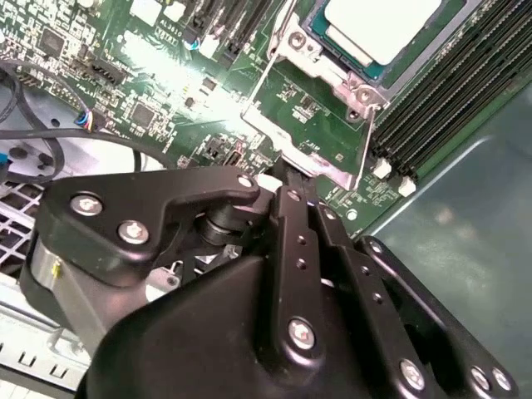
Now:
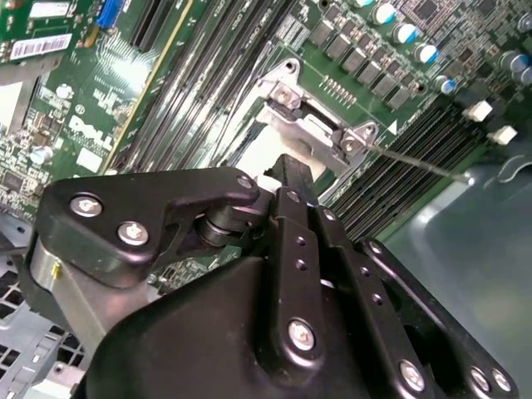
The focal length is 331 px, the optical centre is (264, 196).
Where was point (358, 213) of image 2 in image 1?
[466, 76]
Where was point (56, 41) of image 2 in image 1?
out of view
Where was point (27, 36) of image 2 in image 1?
out of view
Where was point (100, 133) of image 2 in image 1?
out of view
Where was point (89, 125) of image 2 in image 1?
out of view
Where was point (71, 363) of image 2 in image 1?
hidden
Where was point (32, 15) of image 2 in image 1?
out of view
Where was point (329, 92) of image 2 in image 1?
out of view
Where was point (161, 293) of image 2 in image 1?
hidden
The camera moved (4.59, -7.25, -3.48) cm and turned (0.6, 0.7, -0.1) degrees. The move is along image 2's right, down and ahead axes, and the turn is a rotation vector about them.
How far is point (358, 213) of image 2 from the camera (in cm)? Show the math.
Match in image 1: (466, 76)
Lens distortion: small
Without the rotation = (466, 76) rotated by (-0.6, -0.7, 0.1) degrees = (460, 81)
Shift in y = 81 - 213 = -132 px
Pixels from centre = 81 - 196 = -115 px
Depth = (focal length * move down - pixels from centre * move ahead) / shift = (331 * (-7.25) - (-115) * (-3.48)) / (-132) = (-2399.75 - 400.2) / (-132) = -2799.95 / (-132) = 21.2 cm
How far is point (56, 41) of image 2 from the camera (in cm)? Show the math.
Match in image 1: out of view, so can't triangulate
Depth by eye: about 13.2 cm
